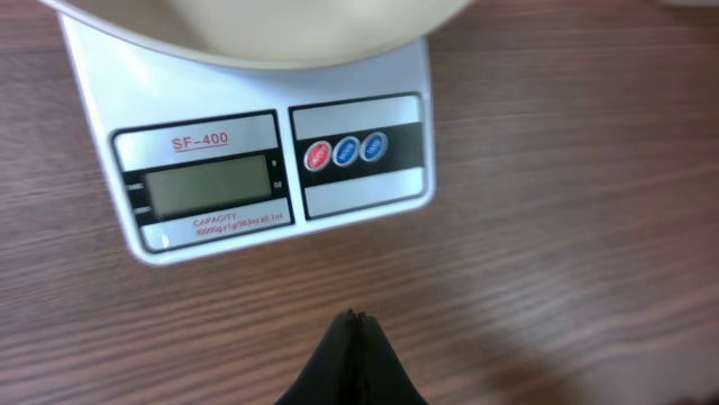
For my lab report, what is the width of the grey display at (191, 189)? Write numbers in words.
two centimetres
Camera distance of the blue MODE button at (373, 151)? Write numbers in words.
eighteen centimetres
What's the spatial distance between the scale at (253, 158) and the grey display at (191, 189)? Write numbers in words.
three centimetres
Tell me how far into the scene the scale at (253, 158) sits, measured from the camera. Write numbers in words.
seventeen centimetres
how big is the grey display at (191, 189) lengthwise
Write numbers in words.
five centimetres
